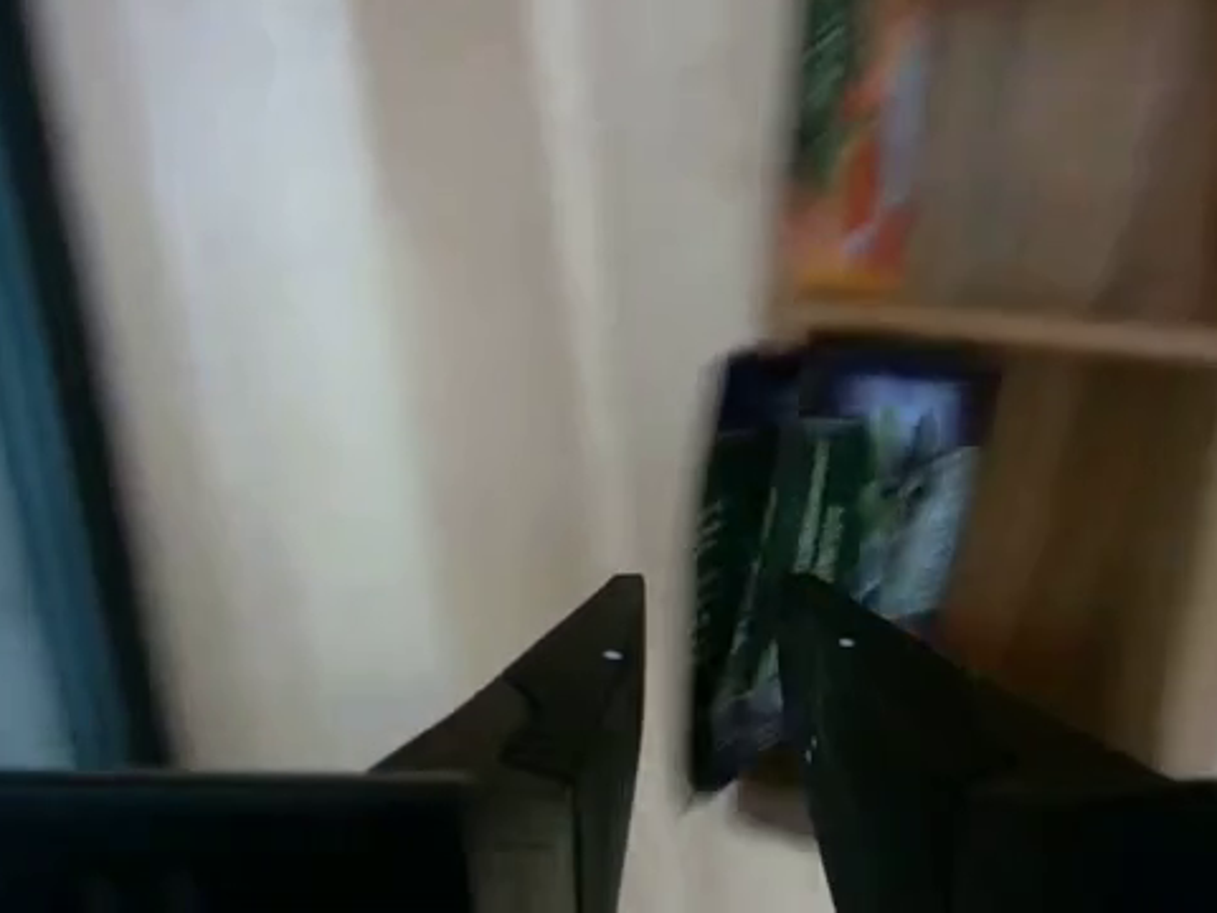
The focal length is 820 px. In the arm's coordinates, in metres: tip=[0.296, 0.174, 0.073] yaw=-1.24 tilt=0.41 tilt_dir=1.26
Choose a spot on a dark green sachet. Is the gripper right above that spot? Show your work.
Dark green sachet: pixel (825, 549)
Spot straight below the gripper: (726, 600)
Error right in the image ≈ 0.012 m
Error up in the image ≈ 0.003 m
Image right, in the arm's axes = (cos(yaw), sin(yaw)) = (cos(-1.24), sin(-1.24)) = (0.325, -0.946)
Image up, in the arm's axes = (-sin(yaw), cos(yaw)) = (0.946, 0.325)
Move = error right × image right + error up × image up = 0.012 × (0.325, -0.946) + 0.003 × (0.946, 0.325) = (0.007, -0.010) m
Goal = tip + move = (0.296, 0.174) + (0.007, -0.010) = (0.303, 0.164) m
Distance to move = √(0.007² + (-0.010)²) = 0.012 m
Lined up (within 0.02 m)? 0.012 < 0.02, so yes
